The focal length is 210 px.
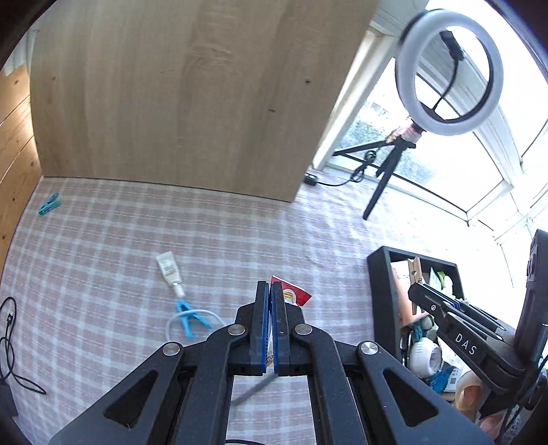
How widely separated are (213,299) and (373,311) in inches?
9.80

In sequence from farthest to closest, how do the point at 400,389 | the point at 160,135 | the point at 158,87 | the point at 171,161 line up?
1. the point at 171,161
2. the point at 160,135
3. the point at 158,87
4. the point at 400,389

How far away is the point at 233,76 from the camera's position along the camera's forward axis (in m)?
0.205

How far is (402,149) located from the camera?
31.7 cm

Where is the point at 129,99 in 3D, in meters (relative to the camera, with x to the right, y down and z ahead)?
(-0.194, -0.184, 0.202)

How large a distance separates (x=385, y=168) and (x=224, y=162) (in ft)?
1.037

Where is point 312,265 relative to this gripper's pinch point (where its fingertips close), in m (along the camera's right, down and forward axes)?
(0.064, 0.015, 0.181)

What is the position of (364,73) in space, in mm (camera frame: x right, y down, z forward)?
(163, -272, 259)

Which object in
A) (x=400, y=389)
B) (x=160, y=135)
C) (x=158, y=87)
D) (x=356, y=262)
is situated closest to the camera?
(x=400, y=389)

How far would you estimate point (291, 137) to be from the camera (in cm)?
27.6

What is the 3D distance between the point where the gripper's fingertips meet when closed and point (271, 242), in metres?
0.182

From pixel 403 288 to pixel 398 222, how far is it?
0.218 metres

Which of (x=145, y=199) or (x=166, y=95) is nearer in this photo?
(x=166, y=95)

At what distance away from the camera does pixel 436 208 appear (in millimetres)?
578

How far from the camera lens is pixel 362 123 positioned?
1.345 ft

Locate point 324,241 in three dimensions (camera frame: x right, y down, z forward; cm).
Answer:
(9.0, 1.5, 34.1)

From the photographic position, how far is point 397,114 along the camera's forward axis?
377mm

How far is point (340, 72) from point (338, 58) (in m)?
0.021

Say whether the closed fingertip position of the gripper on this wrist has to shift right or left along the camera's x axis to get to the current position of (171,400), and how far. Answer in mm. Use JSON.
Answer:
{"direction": "left", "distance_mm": 30}

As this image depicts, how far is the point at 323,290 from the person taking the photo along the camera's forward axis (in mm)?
295

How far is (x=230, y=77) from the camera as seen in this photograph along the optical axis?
207mm

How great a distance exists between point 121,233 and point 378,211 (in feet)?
1.628

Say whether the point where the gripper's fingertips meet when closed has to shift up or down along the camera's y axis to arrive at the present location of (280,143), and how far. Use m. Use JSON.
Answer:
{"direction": "up", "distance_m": 0.161}

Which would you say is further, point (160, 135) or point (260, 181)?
point (260, 181)

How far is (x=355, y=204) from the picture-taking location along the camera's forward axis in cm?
41.8

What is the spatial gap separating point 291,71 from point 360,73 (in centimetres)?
16.1

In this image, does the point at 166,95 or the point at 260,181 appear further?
the point at 260,181
